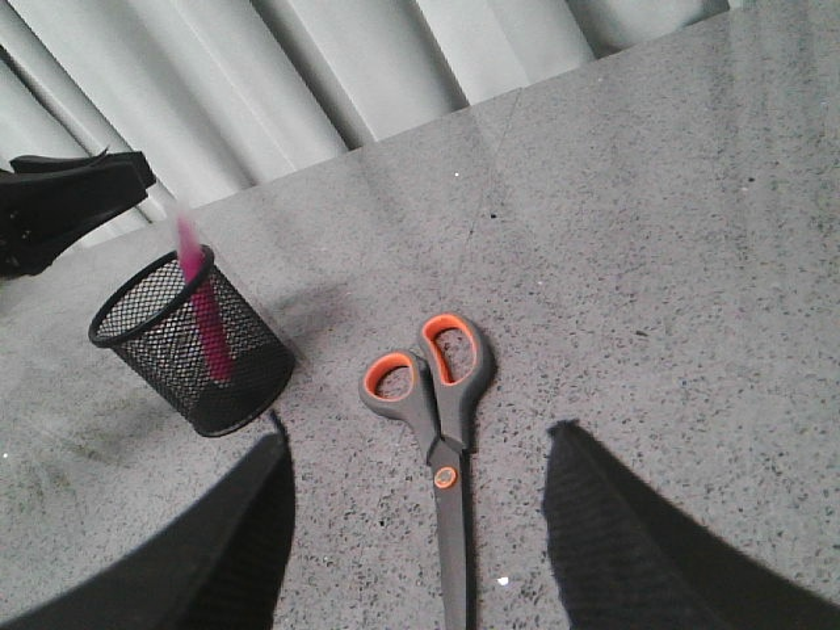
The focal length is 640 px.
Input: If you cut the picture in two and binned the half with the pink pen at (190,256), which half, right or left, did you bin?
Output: left
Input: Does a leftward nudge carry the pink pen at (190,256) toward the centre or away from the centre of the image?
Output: away from the centre
